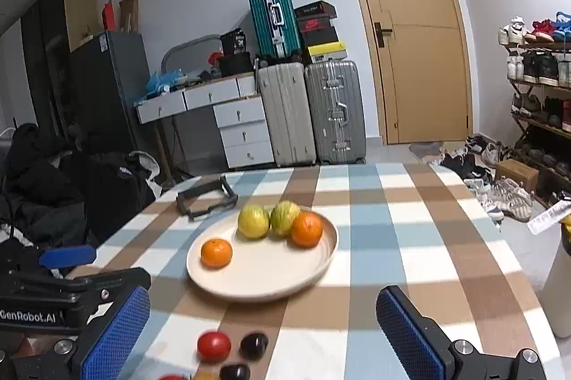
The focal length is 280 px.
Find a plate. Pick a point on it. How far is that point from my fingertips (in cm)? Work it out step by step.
Where the fingertips would meet: pixel (265, 289), depth ≈ 12.9 cm
Plate: pixel (268, 267), depth ≈ 34.1 cm
Forward = object depth - fingertip depth = 34.1 - 12.9 = 21.2 cm
Right of the fingertips ≈ 0.6 cm
Down from the fingertips ≈ 3.2 cm
Distance = √(forward² + right² + down²) = √(21.2² + 0.6² + 3.2²) = 21.4 cm
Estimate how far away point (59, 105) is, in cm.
201.4
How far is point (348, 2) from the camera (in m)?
1.664
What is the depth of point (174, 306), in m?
0.308
